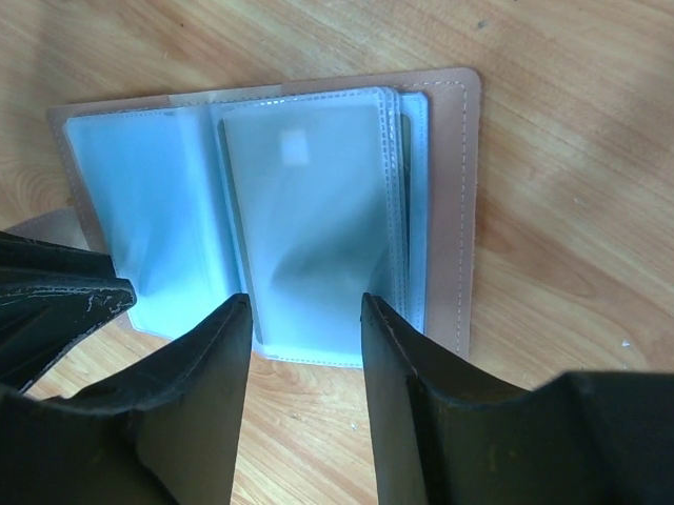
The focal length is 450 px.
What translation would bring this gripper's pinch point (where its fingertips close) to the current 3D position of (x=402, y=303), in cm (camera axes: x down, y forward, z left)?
(0.0, 0.5, -3.8)

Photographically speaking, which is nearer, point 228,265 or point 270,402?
point 228,265

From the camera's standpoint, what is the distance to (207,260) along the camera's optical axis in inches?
6.63

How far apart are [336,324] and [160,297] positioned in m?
0.077

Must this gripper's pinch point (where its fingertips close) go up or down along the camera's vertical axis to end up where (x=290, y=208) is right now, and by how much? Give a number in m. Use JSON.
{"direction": "up", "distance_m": 0.032}

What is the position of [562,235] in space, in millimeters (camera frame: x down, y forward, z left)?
(-5, 139, -67)

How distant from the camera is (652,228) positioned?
5.19 inches

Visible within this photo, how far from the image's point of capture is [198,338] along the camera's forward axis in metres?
0.101

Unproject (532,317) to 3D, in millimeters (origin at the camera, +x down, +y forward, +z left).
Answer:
(21, 152, -64)

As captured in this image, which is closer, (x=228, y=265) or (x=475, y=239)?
(x=475, y=239)

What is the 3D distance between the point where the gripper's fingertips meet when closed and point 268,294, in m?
0.020

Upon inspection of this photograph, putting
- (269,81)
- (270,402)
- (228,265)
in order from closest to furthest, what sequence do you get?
(269,81), (228,265), (270,402)

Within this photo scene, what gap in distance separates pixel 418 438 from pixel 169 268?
0.456ft

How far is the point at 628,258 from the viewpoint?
0.449 ft

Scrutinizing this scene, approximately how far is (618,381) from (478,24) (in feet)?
0.373

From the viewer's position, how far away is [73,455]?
0.133 feet

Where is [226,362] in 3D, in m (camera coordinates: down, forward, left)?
(0.024, 0.098, 0.024)

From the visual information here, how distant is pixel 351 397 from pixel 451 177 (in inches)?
3.95

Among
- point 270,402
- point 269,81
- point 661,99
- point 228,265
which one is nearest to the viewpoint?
point 661,99

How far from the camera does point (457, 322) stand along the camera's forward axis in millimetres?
160

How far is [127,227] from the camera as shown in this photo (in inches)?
6.93

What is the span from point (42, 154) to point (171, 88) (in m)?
0.075

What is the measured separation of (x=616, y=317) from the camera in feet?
0.475

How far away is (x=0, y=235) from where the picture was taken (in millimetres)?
151

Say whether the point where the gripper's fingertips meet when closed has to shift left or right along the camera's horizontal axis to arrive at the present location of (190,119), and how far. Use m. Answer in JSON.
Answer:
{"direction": "left", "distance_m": 0.033}

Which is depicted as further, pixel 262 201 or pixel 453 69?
pixel 262 201

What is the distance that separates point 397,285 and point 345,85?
0.066 metres
